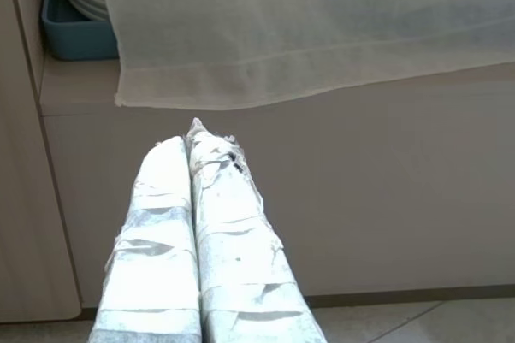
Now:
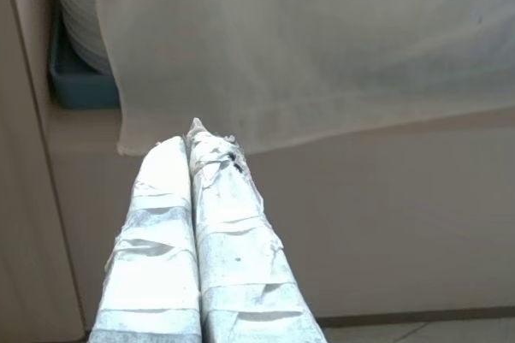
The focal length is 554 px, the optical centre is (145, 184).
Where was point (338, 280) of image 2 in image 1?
[350, 254]
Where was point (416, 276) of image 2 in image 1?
[433, 249]
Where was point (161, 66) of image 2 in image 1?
[162, 10]
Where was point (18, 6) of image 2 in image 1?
out of view
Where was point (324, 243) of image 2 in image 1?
[337, 211]
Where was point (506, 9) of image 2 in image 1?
out of view
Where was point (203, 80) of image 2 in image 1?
[208, 25]
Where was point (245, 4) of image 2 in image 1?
out of view
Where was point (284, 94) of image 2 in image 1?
[297, 41]
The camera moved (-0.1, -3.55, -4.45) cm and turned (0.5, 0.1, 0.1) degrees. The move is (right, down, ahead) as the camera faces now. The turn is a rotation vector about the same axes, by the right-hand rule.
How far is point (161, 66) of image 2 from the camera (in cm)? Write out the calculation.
Same point in image 1: (162, 10)
Lens distortion: small
With the camera's turn undone = (162, 10) rotated by (-0.5, -0.1, -0.1) degrees = (161, 15)
Shift in y = 15 - 66 = -51 px
Pixels from centre = 15 - 184 = -169 px
Depth = (focal length * move down - pixels from centre * move ahead) / shift = (554 * (-3.55) - (-169) * (-4.45)) / (-51) = (-1966.7 - 752.05) / (-51) = -2718.75 / (-51) = 53.3 cm
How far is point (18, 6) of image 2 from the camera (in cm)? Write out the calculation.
Same point in image 1: out of view, so can't triangulate
Estimated depth: about 42.4 cm
